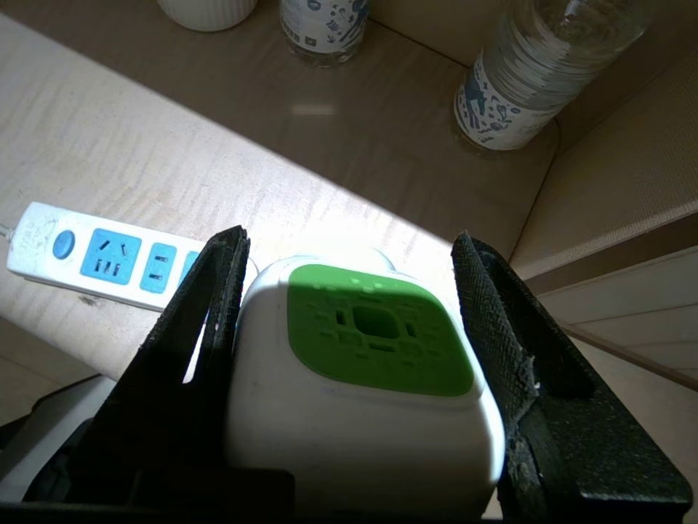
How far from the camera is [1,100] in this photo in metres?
0.359

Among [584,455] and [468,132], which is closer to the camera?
[584,455]

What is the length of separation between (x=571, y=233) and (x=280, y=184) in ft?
0.677

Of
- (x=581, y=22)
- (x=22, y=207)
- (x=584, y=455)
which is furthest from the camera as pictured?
(x=22, y=207)

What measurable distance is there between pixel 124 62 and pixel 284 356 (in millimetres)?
402

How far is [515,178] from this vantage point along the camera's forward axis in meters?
0.387

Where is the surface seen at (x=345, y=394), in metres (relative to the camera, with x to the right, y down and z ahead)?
(-0.001, 0.020, 0.071)

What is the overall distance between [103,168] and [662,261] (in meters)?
0.370

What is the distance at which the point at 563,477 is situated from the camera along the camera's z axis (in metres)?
0.067

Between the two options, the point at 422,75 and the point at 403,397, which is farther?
the point at 422,75

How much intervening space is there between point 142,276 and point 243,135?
14.4 centimetres

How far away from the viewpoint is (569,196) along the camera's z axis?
332 millimetres

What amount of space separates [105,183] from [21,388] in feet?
2.703

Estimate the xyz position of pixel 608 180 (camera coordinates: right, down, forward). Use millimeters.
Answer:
(155, -49, 294)

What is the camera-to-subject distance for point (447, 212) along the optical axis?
1.231 ft

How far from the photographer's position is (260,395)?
0.229 feet

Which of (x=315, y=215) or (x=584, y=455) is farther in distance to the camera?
(x=315, y=215)

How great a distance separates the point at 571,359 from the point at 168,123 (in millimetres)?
364

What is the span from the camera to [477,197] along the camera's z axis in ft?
1.248

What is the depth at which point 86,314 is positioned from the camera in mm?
323

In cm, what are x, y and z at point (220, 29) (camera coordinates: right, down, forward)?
(-10.6, -19.1, 37.7)

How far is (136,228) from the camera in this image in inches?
12.35

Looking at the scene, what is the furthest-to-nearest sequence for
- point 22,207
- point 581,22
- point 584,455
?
point 22,207 > point 581,22 > point 584,455
